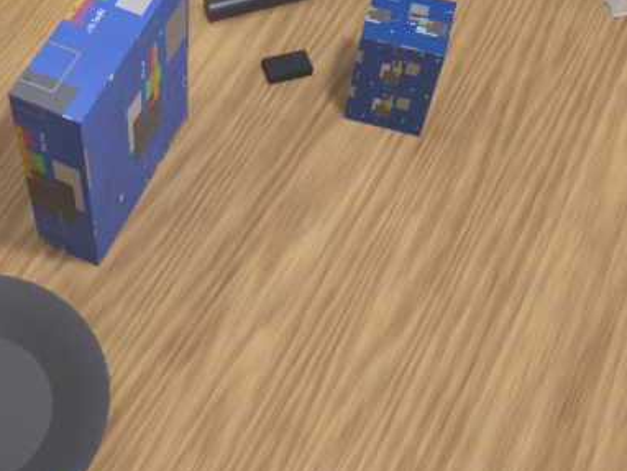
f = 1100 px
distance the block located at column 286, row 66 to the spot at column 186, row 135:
12.1 cm.
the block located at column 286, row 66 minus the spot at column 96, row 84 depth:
28.0 cm.
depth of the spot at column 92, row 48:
78.9 cm.
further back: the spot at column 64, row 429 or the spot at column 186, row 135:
The spot at column 186, row 135.
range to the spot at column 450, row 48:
110.1 cm.
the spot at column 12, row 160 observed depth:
98.4 cm.
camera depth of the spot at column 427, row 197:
100.9 cm.
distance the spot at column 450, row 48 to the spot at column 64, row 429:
53.2 cm.
